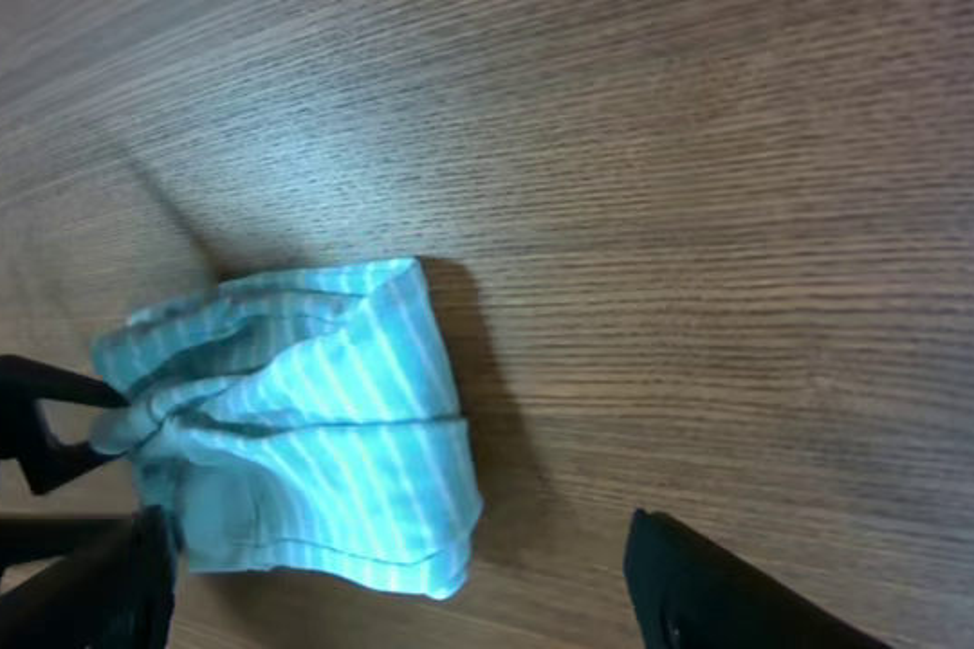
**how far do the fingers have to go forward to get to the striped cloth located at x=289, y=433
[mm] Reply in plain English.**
Measured along the approach axis, the fingertips are short of the striped cloth located at x=289, y=433 by 100 mm.

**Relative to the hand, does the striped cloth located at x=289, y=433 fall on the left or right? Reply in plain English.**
To grasp the striped cloth located at x=289, y=433, the jaws have to slide left.

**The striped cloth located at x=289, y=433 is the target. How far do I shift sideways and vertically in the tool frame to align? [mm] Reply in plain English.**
The in-plane displacement from the gripper axis to the striped cloth located at x=289, y=433 amounts to 45 mm left and 51 mm down.

